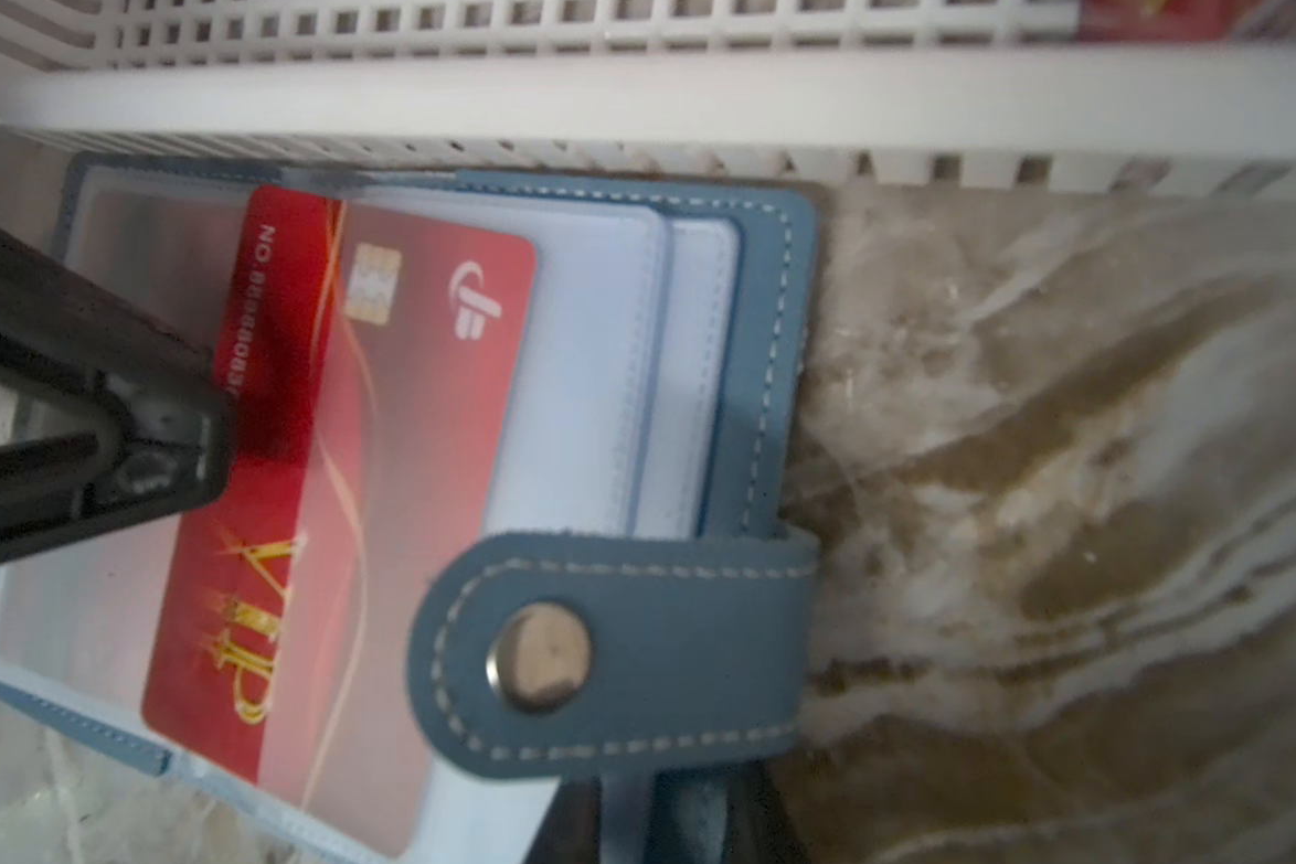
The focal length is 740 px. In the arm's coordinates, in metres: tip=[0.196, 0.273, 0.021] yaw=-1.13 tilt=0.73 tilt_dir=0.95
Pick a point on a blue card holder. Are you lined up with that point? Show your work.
Blue card holder: pixel (697, 612)
Spot straight below the gripper: (657, 802)
Offset right in the picture ~ 0.013 m
Offset up in the picture ~ 0.025 m
Picture right, in the arm's axes = (cos(yaw), sin(yaw)) = (cos(-1.13), sin(-1.13)) = (0.427, -0.904)
Picture up, in the arm's axes = (-sin(yaw), cos(yaw)) = (0.904, 0.427)
Move = offset right * picture right + offset up * picture up = 0.013 * (0.427, -0.904) + 0.025 * (0.904, 0.427) = (0.028, -0.001) m
Goal = tip + move = (0.196, 0.273) + (0.028, -0.001) = (0.224, 0.272) m
Length of the move = sqrt(0.028**2 + (-0.001)**2) = 0.028 m
Lined up (within 0.02 m)? 0.028 >= 0.02, so no
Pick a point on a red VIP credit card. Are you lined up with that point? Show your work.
Red VIP credit card: pixel (373, 392)
Spot straight below the gripper: (657, 802)
Offset right in the picture ~ -0.044 m
Offset up in the picture ~ 0.052 m
Picture right, in the arm's axes = (cos(yaw), sin(yaw)) = (cos(-1.13), sin(-1.13)) = (0.427, -0.904)
Picture up, in the arm's axes = (-sin(yaw), cos(yaw)) = (0.904, 0.427)
Move = offset right * picture right + offset up * picture up = -0.044 * (0.427, -0.904) + 0.052 * (0.904, 0.427) = (0.028, 0.062) m
Goal = tip + move = (0.196, 0.273) + (0.028, 0.062) = (0.224, 0.335) m
Length of the move = sqrt(0.028**2 + 0.062**2) = 0.068 m
Lined up (within 0.02 m)? 0.068 >= 0.02, so no
